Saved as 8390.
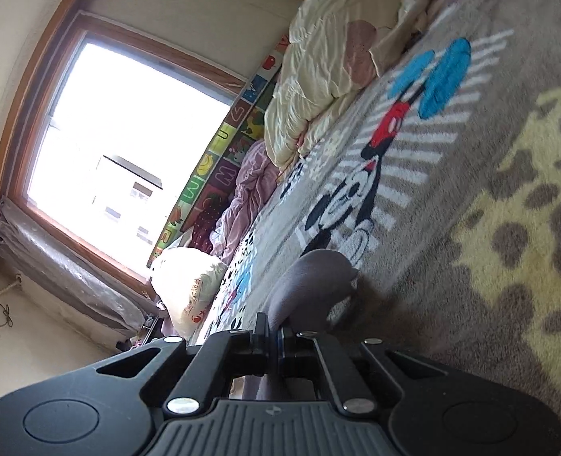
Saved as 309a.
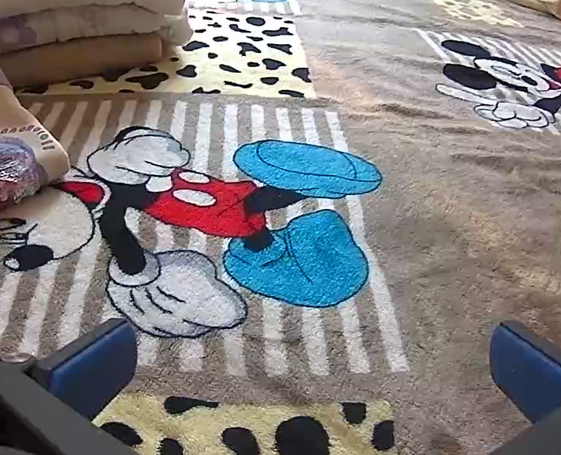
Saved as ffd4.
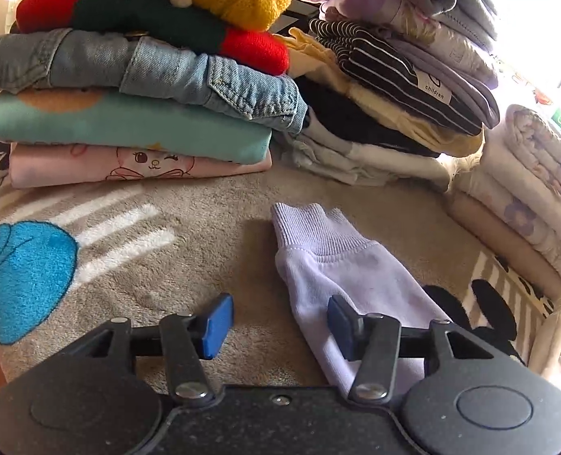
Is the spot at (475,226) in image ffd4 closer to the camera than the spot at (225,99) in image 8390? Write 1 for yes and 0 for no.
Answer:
1
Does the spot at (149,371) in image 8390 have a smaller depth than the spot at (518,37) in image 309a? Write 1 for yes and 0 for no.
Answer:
1
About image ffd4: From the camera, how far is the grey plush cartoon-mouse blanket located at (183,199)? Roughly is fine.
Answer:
20 centimeters.
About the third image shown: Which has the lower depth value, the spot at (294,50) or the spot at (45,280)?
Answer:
The spot at (45,280).
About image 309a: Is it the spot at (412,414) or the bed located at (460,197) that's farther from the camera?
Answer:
The bed located at (460,197).
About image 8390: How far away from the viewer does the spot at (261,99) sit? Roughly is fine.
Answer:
157 centimeters.
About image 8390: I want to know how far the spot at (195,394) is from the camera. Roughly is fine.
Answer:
6 centimeters.
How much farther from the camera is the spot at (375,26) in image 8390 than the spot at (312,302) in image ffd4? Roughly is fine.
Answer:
39 centimeters.
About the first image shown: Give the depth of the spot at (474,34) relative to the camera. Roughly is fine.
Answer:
24 centimeters.
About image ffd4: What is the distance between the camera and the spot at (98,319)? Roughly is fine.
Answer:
13 centimeters.
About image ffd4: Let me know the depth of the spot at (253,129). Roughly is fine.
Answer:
20 centimeters.
